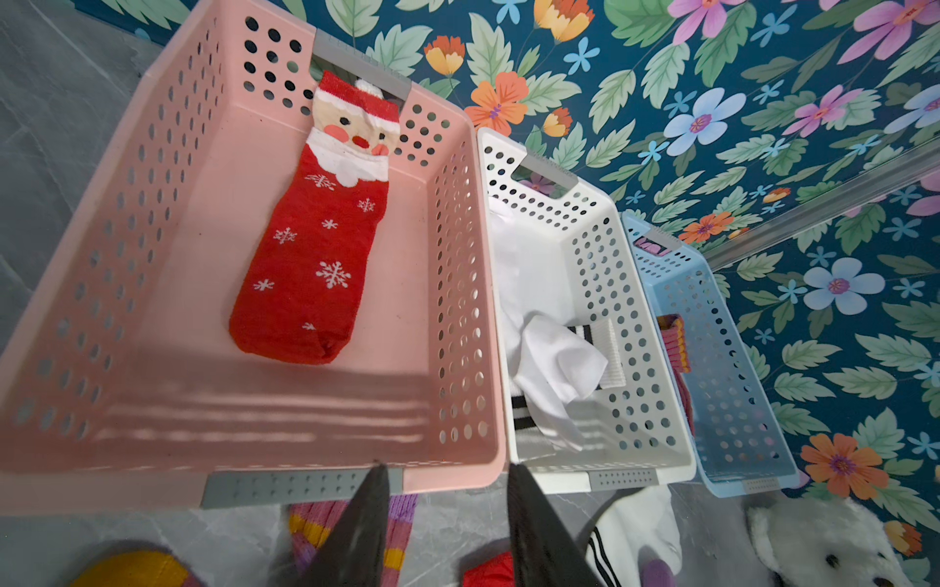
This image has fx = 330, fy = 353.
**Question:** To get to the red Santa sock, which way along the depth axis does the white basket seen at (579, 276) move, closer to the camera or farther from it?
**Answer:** closer

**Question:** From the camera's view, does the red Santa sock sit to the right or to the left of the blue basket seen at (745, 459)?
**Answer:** left

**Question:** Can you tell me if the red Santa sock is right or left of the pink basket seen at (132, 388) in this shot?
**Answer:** right

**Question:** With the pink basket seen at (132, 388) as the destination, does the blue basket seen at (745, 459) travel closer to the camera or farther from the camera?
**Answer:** closer

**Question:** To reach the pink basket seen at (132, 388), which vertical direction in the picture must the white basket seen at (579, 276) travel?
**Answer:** down

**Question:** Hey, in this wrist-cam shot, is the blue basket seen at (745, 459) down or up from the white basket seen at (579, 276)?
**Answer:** down

